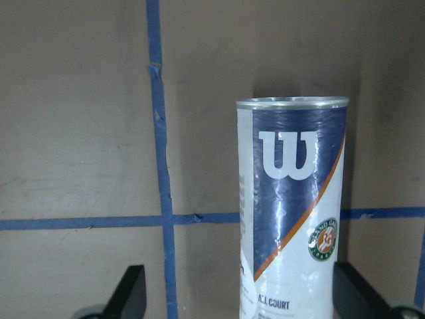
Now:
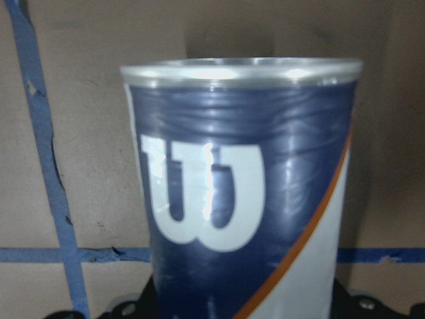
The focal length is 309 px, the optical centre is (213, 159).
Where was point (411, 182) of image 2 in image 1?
[374, 167]
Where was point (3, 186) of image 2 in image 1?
[131, 175]
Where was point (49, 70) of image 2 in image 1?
[169, 106]
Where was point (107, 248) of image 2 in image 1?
[191, 214]
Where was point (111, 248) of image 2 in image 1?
[194, 214]
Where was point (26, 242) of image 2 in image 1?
[140, 212]
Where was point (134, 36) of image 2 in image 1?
[218, 88]
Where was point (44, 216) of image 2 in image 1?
[154, 194]
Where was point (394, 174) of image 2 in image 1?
[364, 162]
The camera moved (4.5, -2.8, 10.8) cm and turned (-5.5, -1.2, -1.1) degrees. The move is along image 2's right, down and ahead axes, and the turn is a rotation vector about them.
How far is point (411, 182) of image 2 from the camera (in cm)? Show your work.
Same point in image 1: (374, 167)
Lens distortion: small
With the camera's turn undone = (374, 167) rotated by (5.5, 1.2, 1.1) degrees = (383, 140)
Shift in y = 140 − 182 = -42 px
Pixels from centre = 140 − 159 = -19 px
Depth = (focal length × move down − pixels from centre × move ahead) ÷ shift = (309 × (-2.8) − (-19) × 10.8) ÷ (-42) = (-865.2 − (-205.2)) ÷ (-42) = -660 ÷ (-42) = 15.7 cm
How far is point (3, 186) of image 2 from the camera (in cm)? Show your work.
Same point in image 1: (131, 175)
Lens distortion: small
With the camera's turn undone = (131, 175) rotated by (5.5, 1.2, 1.1) degrees = (138, 144)
Shift in x = 138 − 3 = 135 px
Pixels from centre = 138 − 213 = -75 px
Depth = (focal length × move right − pixels from centre × move ahead) ÷ shift = (309 × 4.5 − (-75) × 10.8) ÷ 135 = (1390.5 − (-810)) ÷ 135 = 2200.5 ÷ 135 = 16.3 cm
